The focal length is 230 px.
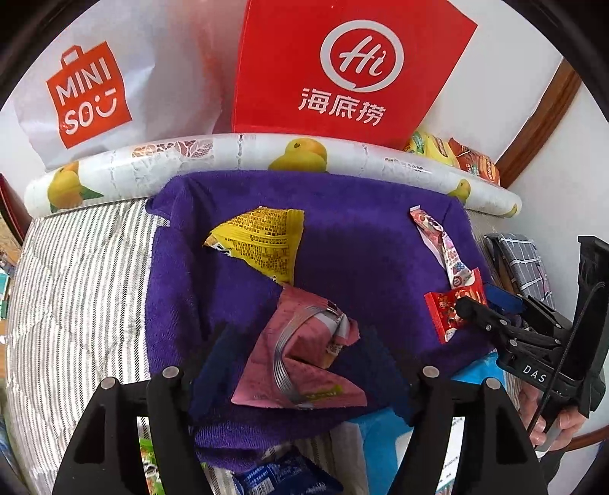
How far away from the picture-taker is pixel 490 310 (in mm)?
136

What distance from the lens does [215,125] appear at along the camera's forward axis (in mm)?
223

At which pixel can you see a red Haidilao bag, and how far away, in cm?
(343, 69), 16.2 cm

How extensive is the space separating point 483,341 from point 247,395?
0.233m

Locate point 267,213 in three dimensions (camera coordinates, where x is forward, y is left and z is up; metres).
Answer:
(0.149, 0.022, 0.033)

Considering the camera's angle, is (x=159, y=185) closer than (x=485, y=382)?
No

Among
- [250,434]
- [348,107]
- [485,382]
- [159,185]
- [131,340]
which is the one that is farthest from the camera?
[348,107]

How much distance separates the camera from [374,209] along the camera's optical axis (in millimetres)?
251

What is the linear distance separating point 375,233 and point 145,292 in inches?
9.08

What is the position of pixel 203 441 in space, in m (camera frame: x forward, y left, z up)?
(0.092, 0.053, -0.096)

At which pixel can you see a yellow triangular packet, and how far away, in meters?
[263,240], 0.154 meters

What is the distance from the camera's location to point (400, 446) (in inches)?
3.72

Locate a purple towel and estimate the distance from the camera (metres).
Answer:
[362, 244], 0.231 metres

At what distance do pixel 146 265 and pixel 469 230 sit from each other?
371 millimetres

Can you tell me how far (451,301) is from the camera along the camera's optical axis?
0.673 feet

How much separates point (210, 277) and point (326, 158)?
148 millimetres

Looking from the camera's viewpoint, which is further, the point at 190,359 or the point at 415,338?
the point at 415,338

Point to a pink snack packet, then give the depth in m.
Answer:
[305, 362], 0.111 m

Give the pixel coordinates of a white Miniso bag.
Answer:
(99, 91)

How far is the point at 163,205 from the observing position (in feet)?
0.600

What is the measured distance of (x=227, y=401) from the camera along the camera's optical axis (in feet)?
0.403

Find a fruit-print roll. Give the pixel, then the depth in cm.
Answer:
(236, 152), 18.0 cm

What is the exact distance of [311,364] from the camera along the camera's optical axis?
0.366 ft
